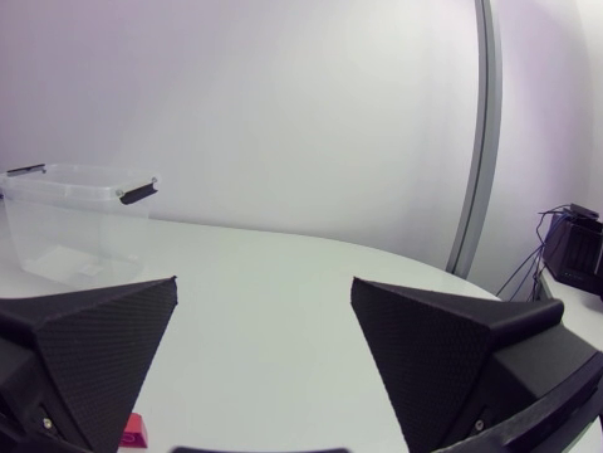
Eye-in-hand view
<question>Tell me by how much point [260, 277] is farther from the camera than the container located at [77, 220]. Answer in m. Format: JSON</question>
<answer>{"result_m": 0.229}</answer>
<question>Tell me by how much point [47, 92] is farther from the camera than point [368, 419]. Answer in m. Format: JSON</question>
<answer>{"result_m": 0.315}</answer>
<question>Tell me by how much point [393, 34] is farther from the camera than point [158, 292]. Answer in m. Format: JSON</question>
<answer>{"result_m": 0.606}</answer>
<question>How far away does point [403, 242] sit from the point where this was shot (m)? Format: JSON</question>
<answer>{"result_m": 0.901}</answer>
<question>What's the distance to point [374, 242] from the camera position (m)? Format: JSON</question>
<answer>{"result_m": 0.885}</answer>
